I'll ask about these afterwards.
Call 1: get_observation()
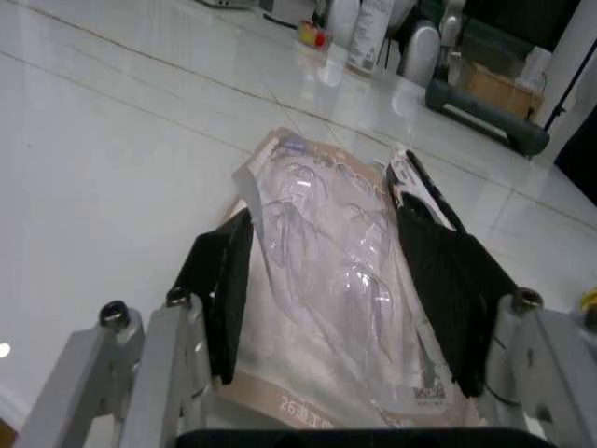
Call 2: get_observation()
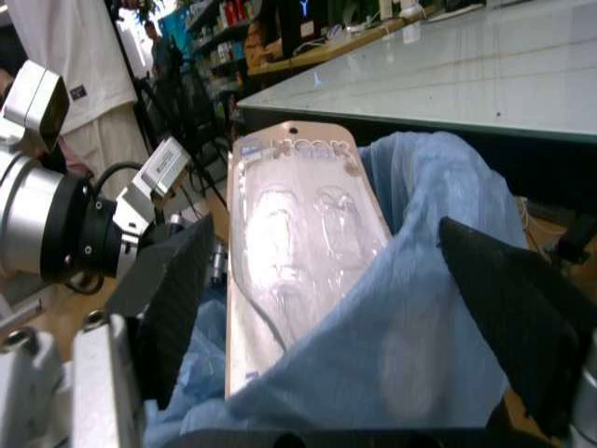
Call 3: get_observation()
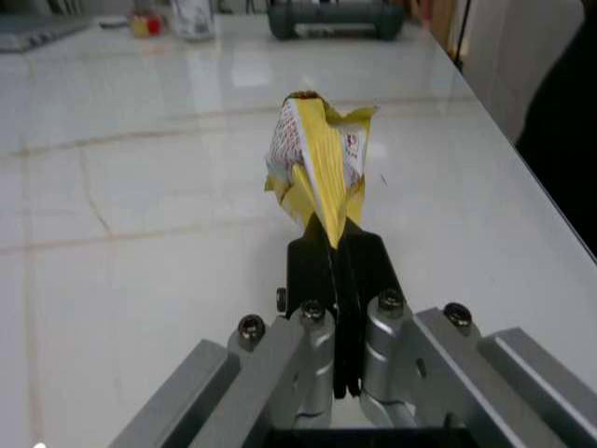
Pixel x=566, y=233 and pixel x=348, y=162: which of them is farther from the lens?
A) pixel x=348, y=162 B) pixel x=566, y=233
B) pixel x=566, y=233
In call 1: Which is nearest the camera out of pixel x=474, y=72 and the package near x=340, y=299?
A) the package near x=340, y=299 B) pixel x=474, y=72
A) the package near x=340, y=299
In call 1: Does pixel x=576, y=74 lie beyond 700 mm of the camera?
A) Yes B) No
A) Yes
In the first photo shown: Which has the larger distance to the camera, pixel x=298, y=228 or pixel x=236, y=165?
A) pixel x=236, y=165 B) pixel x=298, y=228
A) pixel x=236, y=165
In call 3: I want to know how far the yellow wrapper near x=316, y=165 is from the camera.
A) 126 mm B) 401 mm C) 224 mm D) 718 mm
A) 126 mm
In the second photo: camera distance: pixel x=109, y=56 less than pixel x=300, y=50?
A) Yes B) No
A) Yes
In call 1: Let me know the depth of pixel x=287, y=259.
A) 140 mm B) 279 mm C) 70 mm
A) 140 mm
